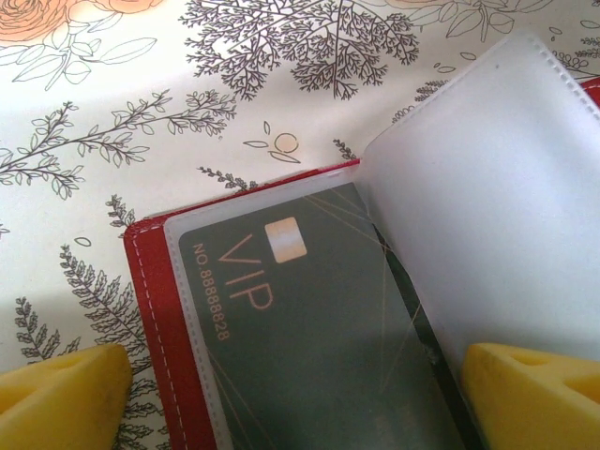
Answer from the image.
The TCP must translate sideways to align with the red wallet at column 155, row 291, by 42 mm left.
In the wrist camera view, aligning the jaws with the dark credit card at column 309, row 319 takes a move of 0 mm left and 11 mm up.
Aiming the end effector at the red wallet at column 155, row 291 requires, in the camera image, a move up.
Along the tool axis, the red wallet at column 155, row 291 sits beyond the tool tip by 11 mm.
